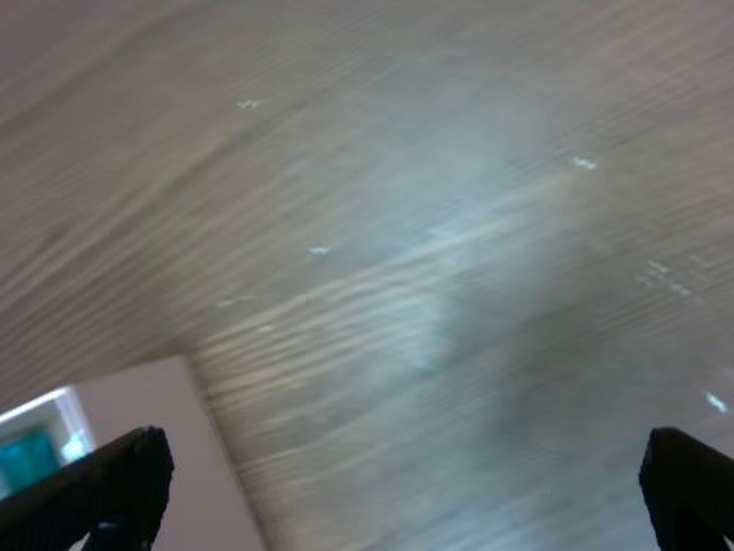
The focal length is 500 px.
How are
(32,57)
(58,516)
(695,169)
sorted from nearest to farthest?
(58,516), (695,169), (32,57)

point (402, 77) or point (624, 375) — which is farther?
point (402, 77)

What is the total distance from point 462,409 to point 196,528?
168 mm

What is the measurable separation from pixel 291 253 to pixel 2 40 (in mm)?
278

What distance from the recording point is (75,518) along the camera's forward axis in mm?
74

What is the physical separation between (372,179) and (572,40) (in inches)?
5.73

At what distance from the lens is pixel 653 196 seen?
0.275 m

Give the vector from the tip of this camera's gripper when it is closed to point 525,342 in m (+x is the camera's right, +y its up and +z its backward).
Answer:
(0.090, -0.006, -0.200)

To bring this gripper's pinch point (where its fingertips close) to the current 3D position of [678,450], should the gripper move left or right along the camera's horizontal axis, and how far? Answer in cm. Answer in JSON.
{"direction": "right", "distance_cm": 4.6}

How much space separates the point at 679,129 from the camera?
271 millimetres

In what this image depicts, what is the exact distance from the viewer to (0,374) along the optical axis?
391mm

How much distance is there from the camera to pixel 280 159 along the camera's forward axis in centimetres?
33.2

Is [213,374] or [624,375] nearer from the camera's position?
[624,375]

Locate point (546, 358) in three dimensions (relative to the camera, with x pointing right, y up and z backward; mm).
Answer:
(108, -50, -292)

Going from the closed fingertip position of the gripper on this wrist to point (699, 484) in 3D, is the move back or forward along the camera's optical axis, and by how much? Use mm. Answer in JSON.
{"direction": "back", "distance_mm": 22}

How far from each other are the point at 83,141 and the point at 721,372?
44.5 centimetres

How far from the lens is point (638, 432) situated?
28.0cm

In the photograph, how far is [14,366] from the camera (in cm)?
38.8

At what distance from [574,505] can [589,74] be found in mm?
257

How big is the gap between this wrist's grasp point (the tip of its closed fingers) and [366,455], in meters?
0.240

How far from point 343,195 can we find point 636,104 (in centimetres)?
18.4

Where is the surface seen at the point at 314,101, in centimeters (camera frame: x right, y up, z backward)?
(-3.4, 11.3, -32.5)

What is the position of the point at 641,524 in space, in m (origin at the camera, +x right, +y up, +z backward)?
(0.162, -0.146, -0.280)

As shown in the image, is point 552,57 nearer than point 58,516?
No

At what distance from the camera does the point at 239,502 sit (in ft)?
1.086

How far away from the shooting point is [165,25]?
350 mm

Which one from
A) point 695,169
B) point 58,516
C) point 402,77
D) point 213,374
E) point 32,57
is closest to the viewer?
point 58,516
